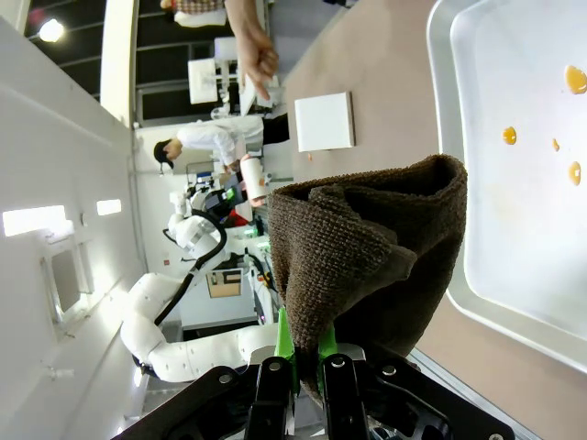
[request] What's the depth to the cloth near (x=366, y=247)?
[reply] ~11 centimetres
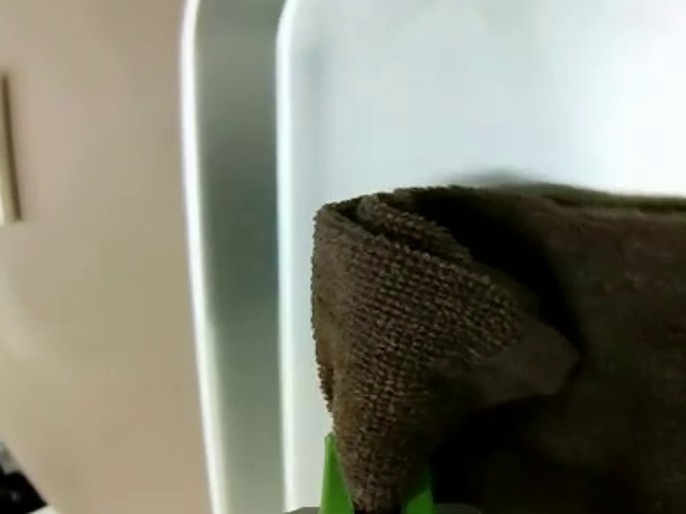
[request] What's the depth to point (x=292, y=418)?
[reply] ~22 centimetres
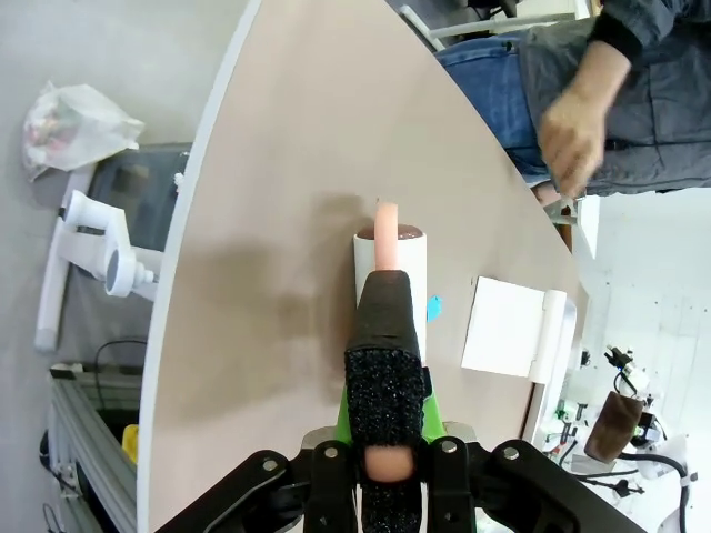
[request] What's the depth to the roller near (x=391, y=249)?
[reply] ~20 centimetres
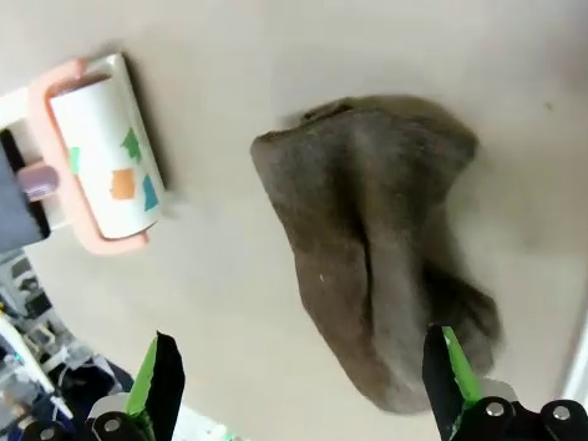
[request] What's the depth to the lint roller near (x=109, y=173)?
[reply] ~27 centimetres
